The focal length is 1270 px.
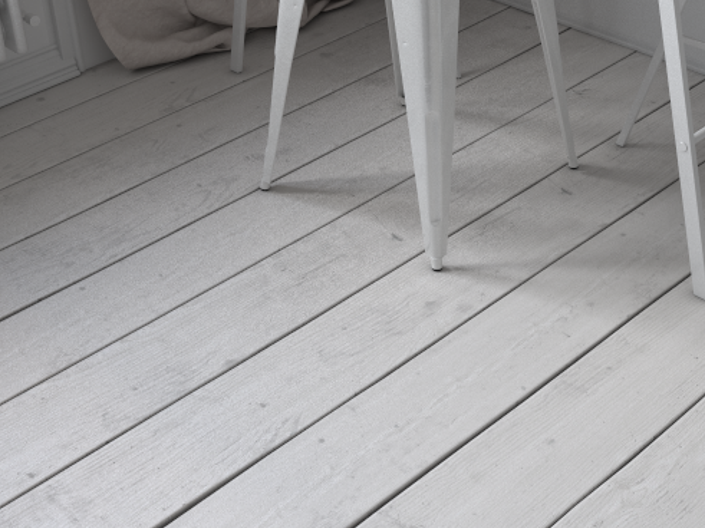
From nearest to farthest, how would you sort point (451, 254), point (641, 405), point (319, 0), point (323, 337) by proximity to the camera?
1. point (641, 405)
2. point (323, 337)
3. point (451, 254)
4. point (319, 0)

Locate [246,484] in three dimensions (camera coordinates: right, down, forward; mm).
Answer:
(-138, 284, 1681)

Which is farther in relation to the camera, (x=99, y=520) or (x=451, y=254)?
(x=451, y=254)

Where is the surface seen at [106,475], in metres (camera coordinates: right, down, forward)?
(-0.32, 0.28, 1.70)

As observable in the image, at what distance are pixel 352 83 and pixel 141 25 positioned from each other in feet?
1.55

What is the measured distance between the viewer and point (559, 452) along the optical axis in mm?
1700

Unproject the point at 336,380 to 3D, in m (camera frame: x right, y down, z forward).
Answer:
(-0.02, 0.17, 1.84)

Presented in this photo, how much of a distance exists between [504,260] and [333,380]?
39 cm

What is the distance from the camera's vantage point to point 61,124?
249 cm

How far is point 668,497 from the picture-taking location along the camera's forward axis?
1.63 m

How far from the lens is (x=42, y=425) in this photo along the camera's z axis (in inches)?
70.4

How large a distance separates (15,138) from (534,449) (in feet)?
4.14

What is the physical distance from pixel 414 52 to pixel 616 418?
60cm

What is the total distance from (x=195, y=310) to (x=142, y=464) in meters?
0.33

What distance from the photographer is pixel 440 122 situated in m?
1.93

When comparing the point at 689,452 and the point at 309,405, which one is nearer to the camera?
the point at 689,452

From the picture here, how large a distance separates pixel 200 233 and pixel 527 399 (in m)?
0.67

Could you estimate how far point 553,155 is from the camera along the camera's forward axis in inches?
91.0

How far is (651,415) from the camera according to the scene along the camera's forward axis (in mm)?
1749

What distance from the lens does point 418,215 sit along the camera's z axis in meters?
2.17

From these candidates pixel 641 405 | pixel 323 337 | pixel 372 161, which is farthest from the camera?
pixel 372 161

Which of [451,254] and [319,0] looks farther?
[319,0]

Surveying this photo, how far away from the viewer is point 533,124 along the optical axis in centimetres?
241
